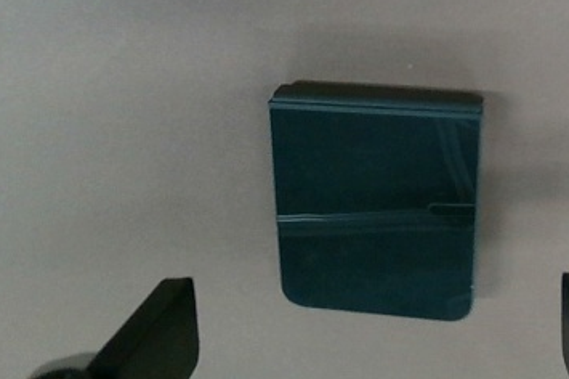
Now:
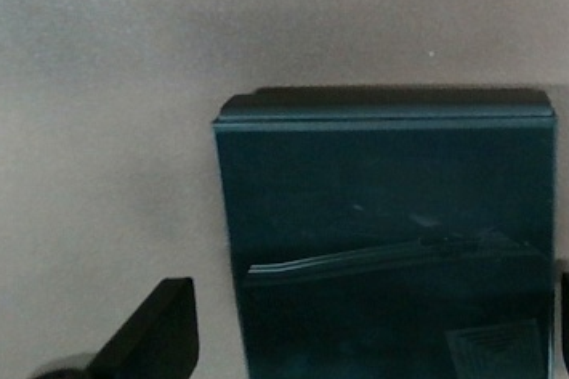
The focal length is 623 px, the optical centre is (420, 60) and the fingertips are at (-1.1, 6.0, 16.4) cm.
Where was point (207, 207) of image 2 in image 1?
[258, 155]
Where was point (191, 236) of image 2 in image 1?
[246, 174]
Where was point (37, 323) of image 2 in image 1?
[138, 227]
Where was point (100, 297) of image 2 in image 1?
[182, 211]
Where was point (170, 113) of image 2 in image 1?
[239, 92]
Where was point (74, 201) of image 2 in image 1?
[171, 145]
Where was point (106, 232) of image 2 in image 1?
[189, 168]
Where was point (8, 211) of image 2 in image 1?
[126, 149]
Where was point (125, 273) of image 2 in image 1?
[199, 196]
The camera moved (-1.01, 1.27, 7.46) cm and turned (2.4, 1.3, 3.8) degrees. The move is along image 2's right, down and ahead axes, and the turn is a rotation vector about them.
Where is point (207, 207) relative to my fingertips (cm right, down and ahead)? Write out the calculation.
Match in image 1: (258, 155)
Lens distortion: small
With the camera's turn undone = (258, 155) rotated by (-2.4, -1.3, -3.8) degrees = (249, 194)
Parallax in x = 249 - 207 = 42 px
Pixels from centre = 249 - 420 = -171 px
Depth = (focal length * move right - pixels from centre * move ahead) / parallax = (623 * (-1.01) - (-171) * 7.46) / 42 = (-629.23 - (-1275.66)) / 42 = 646.43 / 42 = 15.4 cm
Right of the camera = (x - centre x) * depth / focal length = (207 - 420) * 15.4 / 623 = -5.3 cm
Down from the camera = (y - centre y) * depth / focal length = (207 - 60) * 15.4 / 623 = 3.6 cm
Offset = (right, down, depth) - fingertips = (-5.3, 3.6, 15.4) - (-1.1, 6.0, 16.4) = (-4.2, -2.4, -1.0) cm
If I closed now, would that point be between the fingertips? no
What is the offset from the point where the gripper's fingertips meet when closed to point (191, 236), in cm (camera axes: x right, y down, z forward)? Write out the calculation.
Match in image 1: (246, 174)
Lens distortion: small
With the camera's turn undone = (246, 174) rotated by (-2.4, -1.3, -3.8) degrees = (238, 214)
Parallax in x = 238 - 191 = 47 px
Pixels from centre = 238 - 420 = -182 px
Depth = (focal length * move right - pixels from centre * move ahead) / parallax = (623 * (-1.01) - (-182) * 7.46) / 47 = (-629.23 - (-1357.72)) / 47 = 728.49 / 47 = 15.5 cm
Right of the camera = (x - centre x) * depth / focal length = (191 - 420) * 15.5 / 623 = -5.7 cm
Down from the camera = (y - centre y) * depth / focal length = (236 - 60) * 15.5 / 623 = 4.4 cm
Offset = (right, down, depth) - fingertips = (-5.7, 4.4, 15.5) - (-1.1, 6.0, 16.4) = (-4.6, -1.6, -0.9) cm
If I closed now, would that point be between the fingertips? maybe
